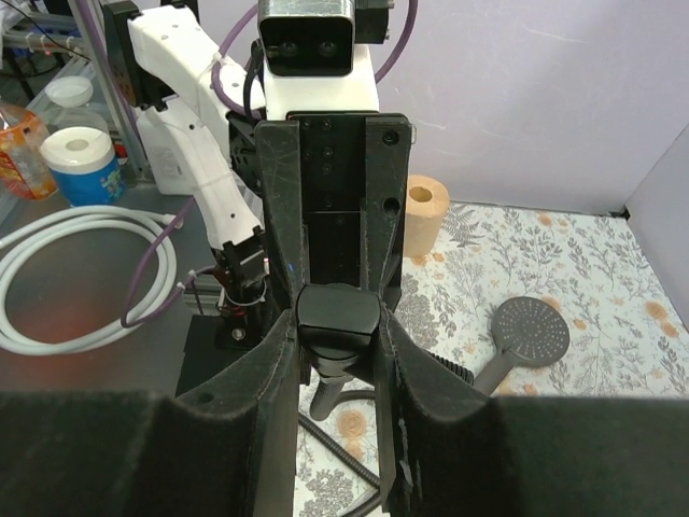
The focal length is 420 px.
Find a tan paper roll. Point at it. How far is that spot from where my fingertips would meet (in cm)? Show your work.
Where the fingertips would meet: at (340, 317), depth ≈ 14.9 cm
Tan paper roll: at (426, 194), depth ≈ 74.3 cm
Ahead = object depth - fingertip depth = 74.3 - 14.9 = 59.4 cm
Right of the fingertips ≈ 14.5 cm
Down from the fingertips ≈ -14.0 cm
Total distance = sqrt(ahead^2 + right^2 + down^2) = sqrt(59.4^2 + 14.5^2 + (-14.0)^2) = 62.7 cm
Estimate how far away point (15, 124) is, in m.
0.69
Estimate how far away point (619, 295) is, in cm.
76.8
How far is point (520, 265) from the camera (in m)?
0.79
